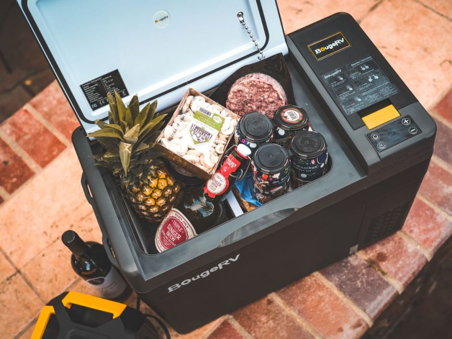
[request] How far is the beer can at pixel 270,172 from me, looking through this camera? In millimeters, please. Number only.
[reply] 1177
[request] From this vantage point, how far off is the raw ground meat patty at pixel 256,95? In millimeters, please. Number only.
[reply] 1309
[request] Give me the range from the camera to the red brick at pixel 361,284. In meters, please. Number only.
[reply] 1.538
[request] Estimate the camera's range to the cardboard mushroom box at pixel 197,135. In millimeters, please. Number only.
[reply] 1260
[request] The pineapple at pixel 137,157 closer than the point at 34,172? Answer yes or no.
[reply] Yes.
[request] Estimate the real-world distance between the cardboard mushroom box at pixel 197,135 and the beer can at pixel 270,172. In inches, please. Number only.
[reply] 6.4
